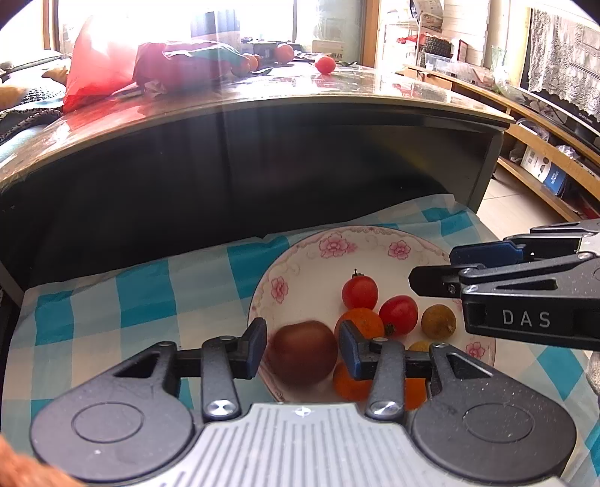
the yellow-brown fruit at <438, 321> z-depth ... 0.186 meters
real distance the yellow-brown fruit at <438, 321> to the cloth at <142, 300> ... 0.244 meters
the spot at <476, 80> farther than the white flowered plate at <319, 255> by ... 0.748 meters
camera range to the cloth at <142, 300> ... 0.216 meters
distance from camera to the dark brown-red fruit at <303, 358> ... 0.133 meters
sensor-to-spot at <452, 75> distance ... 1.123 meters
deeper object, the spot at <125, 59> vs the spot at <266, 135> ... the spot at <125, 59>
